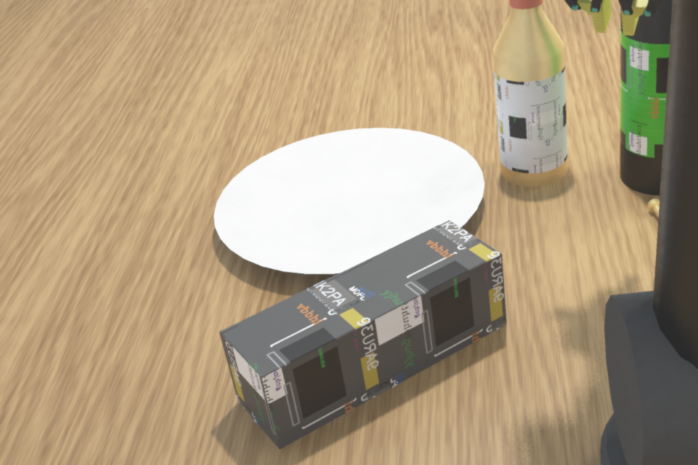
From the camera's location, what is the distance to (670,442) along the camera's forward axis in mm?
563

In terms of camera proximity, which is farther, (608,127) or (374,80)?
(374,80)

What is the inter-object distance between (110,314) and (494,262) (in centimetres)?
34.9

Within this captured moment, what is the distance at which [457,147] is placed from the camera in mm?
1031

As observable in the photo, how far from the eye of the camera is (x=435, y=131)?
1109 millimetres

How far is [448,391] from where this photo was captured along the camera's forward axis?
30.23 inches

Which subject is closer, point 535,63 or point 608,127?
point 535,63

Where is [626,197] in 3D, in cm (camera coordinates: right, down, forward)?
(25.6, -3.3, 95.1)

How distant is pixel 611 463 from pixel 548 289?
0.232 metres

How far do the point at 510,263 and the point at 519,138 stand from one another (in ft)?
0.451

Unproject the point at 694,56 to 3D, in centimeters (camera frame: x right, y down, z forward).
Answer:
(15.1, -7.7, 44.9)

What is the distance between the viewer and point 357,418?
0.758m

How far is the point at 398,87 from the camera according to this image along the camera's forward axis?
3.975 ft

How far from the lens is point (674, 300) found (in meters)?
0.543

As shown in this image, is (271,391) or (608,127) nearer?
(271,391)

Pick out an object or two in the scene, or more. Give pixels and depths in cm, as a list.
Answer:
- bottle (531, 97): 93.6 cm
- box (364, 330): 73.8 cm

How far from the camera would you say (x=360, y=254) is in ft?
3.016

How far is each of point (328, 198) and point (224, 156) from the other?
170 millimetres
